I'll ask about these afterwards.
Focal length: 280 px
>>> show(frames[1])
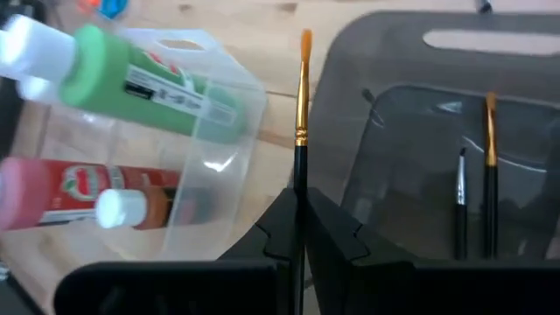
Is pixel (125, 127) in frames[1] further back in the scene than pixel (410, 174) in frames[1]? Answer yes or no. Yes
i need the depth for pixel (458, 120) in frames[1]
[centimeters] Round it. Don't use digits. Nineteen centimetres
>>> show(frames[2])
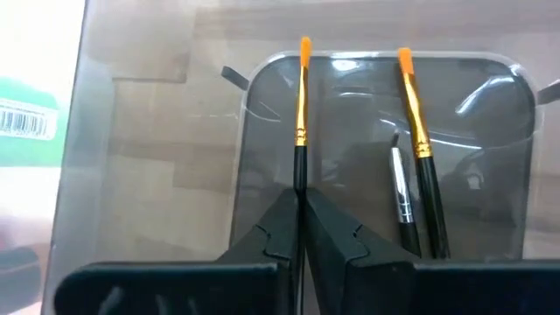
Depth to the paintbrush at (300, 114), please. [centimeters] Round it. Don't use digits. Thirteen centimetres
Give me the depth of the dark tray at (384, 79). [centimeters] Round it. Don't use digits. Thirteen centimetres
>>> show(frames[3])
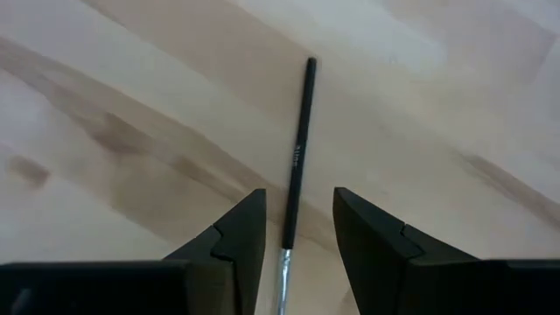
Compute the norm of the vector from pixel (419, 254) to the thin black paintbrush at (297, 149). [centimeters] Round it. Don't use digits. Ten centimetres
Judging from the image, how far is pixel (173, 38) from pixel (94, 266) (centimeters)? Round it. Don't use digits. Fifteen centimetres
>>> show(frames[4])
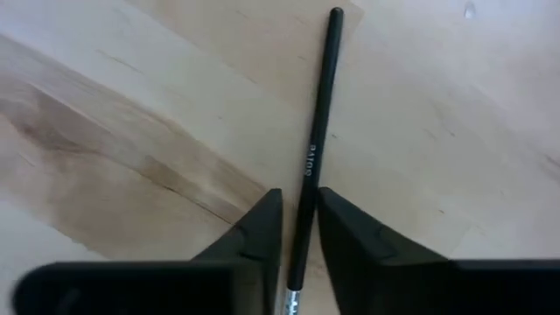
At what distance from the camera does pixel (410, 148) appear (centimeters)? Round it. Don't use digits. Eleven centimetres
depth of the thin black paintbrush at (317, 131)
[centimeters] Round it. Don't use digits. Ten centimetres
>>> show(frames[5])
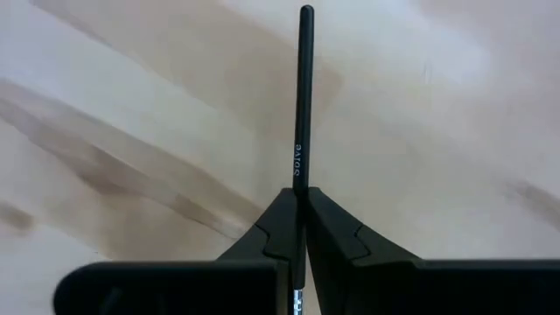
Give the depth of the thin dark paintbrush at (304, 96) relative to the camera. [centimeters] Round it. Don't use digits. Eleven centimetres
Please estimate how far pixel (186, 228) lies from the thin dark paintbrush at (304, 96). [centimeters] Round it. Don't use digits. Eight centimetres
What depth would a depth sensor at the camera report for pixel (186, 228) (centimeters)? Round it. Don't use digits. Thirteen centimetres
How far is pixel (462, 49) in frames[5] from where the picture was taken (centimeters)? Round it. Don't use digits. Thirteen centimetres
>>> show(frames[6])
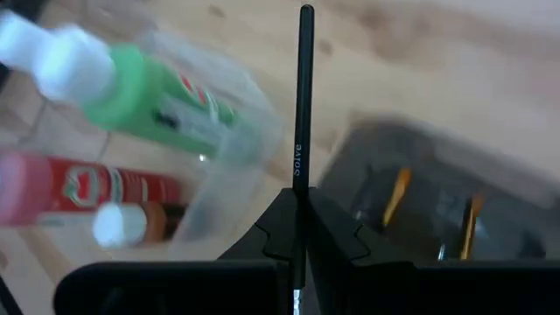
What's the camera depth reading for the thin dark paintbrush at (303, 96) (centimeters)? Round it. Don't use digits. Eleven centimetres
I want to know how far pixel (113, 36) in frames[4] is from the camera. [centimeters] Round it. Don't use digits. Ten centimetres
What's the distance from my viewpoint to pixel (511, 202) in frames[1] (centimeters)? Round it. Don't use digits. Seventeen centimetres
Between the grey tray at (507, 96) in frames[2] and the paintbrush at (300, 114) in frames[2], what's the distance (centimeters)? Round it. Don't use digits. Eight centimetres
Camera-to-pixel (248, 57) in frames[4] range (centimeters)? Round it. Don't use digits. Ten centimetres
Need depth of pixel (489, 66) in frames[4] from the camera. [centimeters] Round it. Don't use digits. Eleven centimetres
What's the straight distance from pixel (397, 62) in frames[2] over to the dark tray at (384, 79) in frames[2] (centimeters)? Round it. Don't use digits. One centimetre
